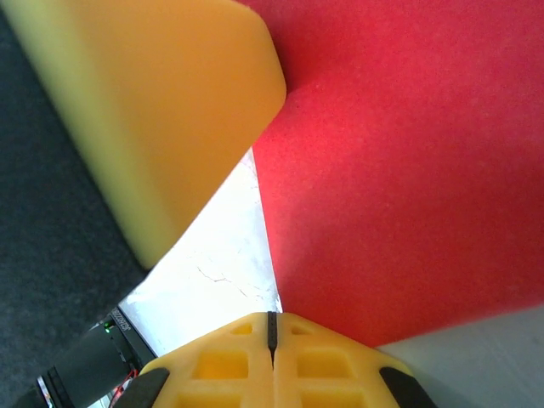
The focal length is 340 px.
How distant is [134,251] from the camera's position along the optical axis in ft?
0.119

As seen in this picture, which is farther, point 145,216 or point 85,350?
point 85,350

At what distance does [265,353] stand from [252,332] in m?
0.011

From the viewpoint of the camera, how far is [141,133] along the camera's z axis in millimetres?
34

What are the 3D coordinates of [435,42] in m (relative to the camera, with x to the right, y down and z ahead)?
(0.021, -0.020, 0.041)

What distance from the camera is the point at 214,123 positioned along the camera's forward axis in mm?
43

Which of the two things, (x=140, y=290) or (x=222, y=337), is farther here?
(x=140, y=290)

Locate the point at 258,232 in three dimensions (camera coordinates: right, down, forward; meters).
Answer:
(-0.002, 0.007, 0.087)

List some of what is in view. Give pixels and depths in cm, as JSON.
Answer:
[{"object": "sheet", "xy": [408, 170], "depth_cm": 5.0}]

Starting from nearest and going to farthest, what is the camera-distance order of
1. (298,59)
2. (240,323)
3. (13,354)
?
1. (13,354)
2. (298,59)
3. (240,323)

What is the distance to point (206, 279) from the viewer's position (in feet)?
0.417

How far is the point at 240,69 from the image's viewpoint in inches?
1.89

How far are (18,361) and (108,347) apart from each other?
0.326 metres

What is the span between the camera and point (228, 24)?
0.151 feet

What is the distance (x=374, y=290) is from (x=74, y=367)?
12.85 inches

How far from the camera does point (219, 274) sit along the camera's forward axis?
0.116 m

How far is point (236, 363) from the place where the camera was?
0.070 metres
